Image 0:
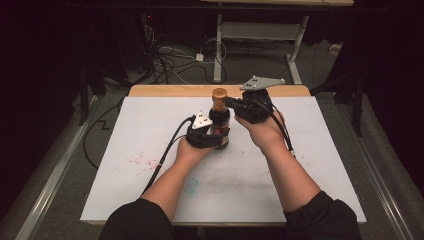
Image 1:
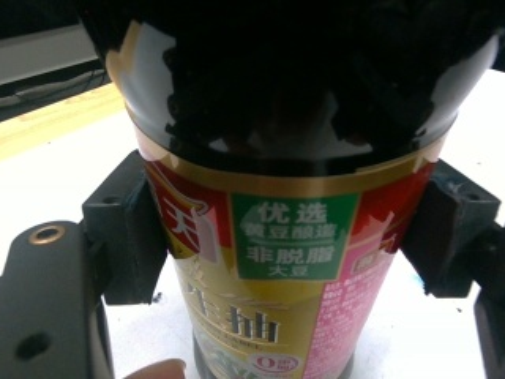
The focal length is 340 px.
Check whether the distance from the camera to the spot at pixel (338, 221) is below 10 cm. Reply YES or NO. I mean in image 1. YES
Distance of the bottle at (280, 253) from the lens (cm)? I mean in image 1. about 6.7 cm
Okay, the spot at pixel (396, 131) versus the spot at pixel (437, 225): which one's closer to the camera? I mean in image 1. the spot at pixel (396, 131)
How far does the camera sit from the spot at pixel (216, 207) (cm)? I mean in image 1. about 6.3 cm
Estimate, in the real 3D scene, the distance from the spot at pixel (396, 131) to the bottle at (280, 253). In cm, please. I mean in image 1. about 3.1 cm
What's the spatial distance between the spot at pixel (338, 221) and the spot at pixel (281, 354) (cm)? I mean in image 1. about 4.8 cm
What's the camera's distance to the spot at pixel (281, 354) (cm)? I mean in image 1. about 9.1 cm
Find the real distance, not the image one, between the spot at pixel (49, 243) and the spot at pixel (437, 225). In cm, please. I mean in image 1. about 8.7 cm
